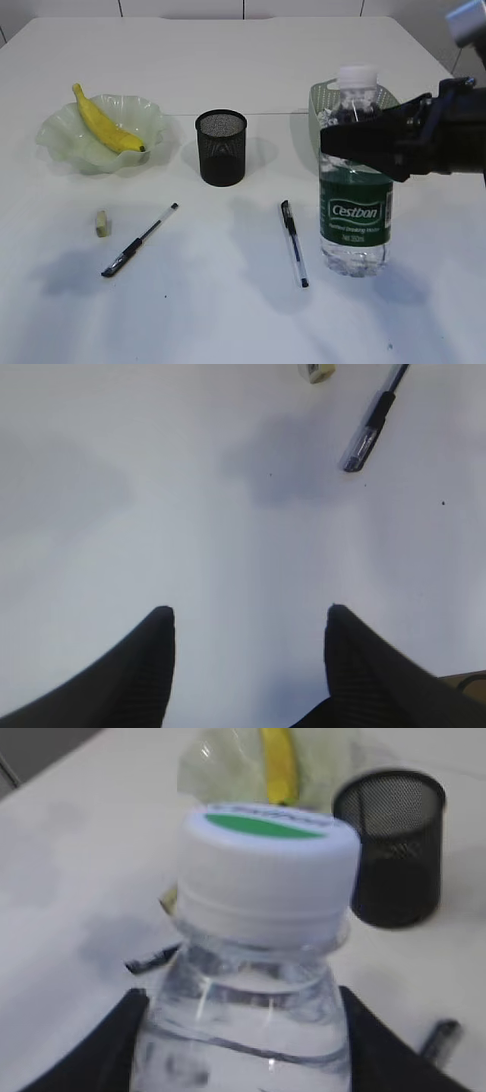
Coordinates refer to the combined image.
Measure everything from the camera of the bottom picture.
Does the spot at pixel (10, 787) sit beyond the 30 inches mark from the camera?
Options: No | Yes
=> Yes
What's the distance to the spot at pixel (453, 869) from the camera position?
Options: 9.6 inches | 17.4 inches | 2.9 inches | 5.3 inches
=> 17.4 inches
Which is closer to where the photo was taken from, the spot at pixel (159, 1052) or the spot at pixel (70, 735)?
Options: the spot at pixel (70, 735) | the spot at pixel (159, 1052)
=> the spot at pixel (159, 1052)
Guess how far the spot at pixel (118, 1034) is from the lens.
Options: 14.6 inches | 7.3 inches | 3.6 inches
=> 3.6 inches
